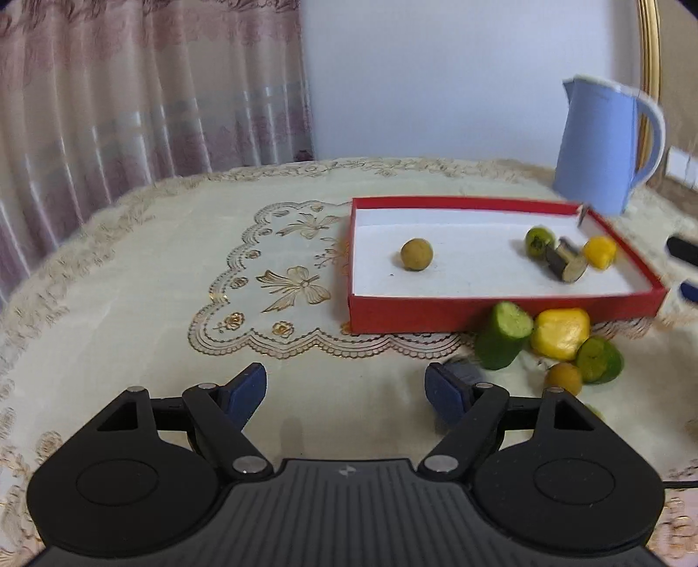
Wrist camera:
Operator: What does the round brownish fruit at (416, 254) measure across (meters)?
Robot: 0.030 m.
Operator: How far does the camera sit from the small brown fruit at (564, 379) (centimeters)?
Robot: 16.5 cm.
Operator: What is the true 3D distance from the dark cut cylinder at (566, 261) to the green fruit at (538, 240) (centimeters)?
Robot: 4.0 cm.
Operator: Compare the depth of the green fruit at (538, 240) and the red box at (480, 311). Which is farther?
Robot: The green fruit.
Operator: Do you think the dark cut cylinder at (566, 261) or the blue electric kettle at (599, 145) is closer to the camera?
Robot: The dark cut cylinder.
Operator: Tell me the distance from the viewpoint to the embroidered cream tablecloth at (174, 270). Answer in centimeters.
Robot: 32.3 cm.
